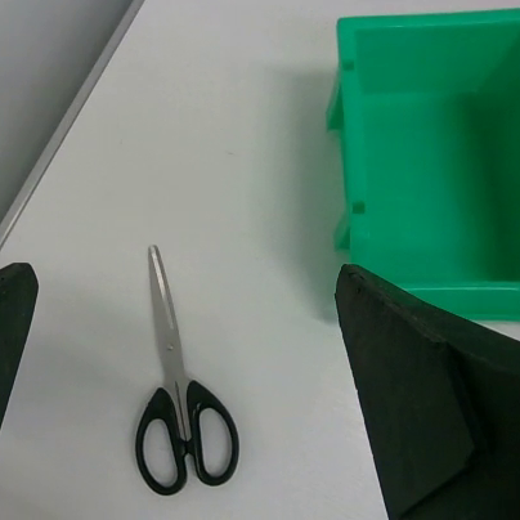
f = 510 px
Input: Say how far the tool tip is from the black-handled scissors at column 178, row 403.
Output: About 7.7 inches
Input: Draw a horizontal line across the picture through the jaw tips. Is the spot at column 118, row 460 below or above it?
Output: Below
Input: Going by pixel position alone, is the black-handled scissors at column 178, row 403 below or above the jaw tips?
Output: Below
